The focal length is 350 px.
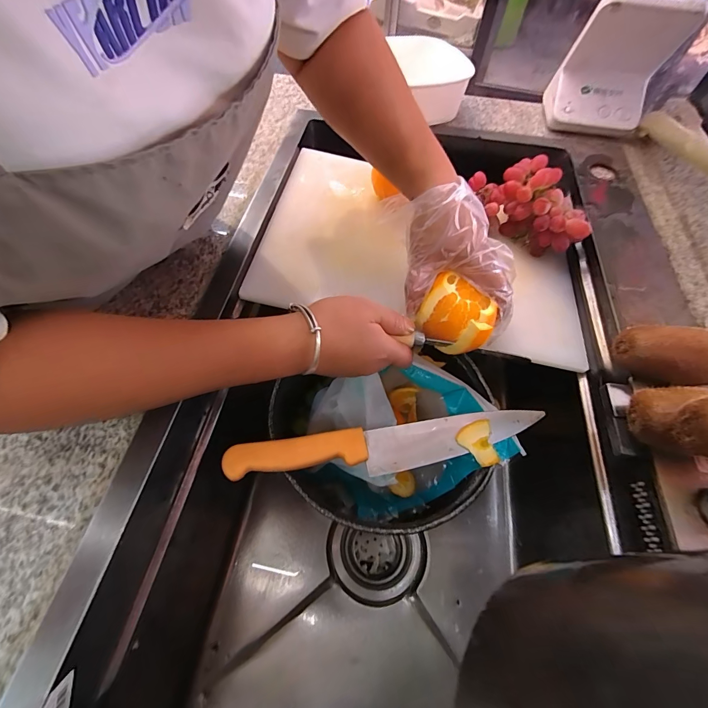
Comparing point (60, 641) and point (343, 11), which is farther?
point (343, 11)

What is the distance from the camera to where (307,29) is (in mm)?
284

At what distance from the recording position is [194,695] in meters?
0.34

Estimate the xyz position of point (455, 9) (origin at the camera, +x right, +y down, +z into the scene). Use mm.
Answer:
(592, -2016, 2040)

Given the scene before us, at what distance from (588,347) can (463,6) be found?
103.78 inches

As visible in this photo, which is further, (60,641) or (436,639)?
(436,639)

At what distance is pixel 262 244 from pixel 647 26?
0.52 m

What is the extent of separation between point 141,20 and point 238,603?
490mm

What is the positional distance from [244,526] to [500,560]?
0.31 metres

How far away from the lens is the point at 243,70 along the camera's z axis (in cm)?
20.4

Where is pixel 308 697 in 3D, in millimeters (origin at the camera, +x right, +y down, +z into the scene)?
(-45, 346, 352)

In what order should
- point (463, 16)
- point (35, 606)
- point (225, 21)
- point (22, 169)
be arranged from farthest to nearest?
1. point (463, 16)
2. point (35, 606)
3. point (225, 21)
4. point (22, 169)

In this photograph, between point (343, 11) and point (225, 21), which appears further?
point (343, 11)

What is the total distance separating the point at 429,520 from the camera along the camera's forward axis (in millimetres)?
308

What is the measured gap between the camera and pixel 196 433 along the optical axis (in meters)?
0.31

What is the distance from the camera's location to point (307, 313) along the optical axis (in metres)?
0.26

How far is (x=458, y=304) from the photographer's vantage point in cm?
29.4

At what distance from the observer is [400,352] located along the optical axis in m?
0.30

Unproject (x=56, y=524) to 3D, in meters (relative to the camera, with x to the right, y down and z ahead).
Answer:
(-0.196, 0.113, 0.230)

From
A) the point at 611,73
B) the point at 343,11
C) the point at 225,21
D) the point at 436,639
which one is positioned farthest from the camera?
the point at 611,73

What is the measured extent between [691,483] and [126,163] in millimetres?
398

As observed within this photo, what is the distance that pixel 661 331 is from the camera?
0.27m

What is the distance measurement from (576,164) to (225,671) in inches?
28.55
